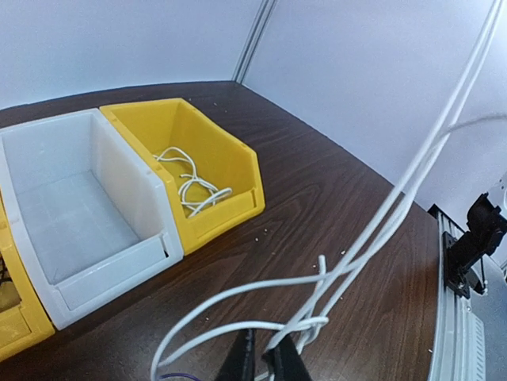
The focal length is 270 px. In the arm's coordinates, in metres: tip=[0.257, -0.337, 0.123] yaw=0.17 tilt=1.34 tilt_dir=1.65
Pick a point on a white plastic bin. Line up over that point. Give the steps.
White plastic bin: at (89, 208)
Spot straight below the gripper: below the image
Gap right in the image ≈ -0.148 m
Gap up in the image ≈ 0.138 m
Image right, in the arm's axes = (cos(yaw), sin(yaw)) = (cos(0.17), sin(0.17)) = (0.986, 0.169)
Image up, in the arm's axes = (-sin(yaw), cos(yaw)) = (-0.169, 0.986)
Move = gap right * image right + gap up * image up = -0.148 * (0.986, 0.169) + 0.138 * (-0.169, 0.986) = (-0.169, 0.111) m
Goal = tip + move = (0.257, -0.337) + (-0.169, 0.111) = (0.088, -0.226) m
Length of the move = sqrt((-0.169)^2 + 0.111^2) = 0.202 m
Lined up before moving (within 0.02 m)? 0.202 >= 0.02, so no
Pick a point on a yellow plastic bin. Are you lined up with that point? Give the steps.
Yellow plastic bin: at (154, 126)
Spot straight below the gripper: below the image
Gap right in the image ≈ -0.122 m
Gap up in the image ≈ 0.262 m
Image right, in the arm's axes = (cos(yaw), sin(yaw)) = (cos(0.17), sin(0.17)) = (0.986, 0.169)
Image up, in the arm's axes = (-sin(yaw), cos(yaw)) = (-0.169, 0.986)
Move = gap right * image right + gap up * image up = -0.122 * (0.986, 0.169) + 0.262 * (-0.169, 0.986) = (-0.165, 0.238) m
Goal = tip + move = (0.257, -0.337) + (-0.165, 0.238) = (0.092, -0.099) m
Length of the move = sqrt((-0.165)^2 + 0.238^2) = 0.290 m
Lined up (within 0.02 m)? 0.290 >= 0.02, so no
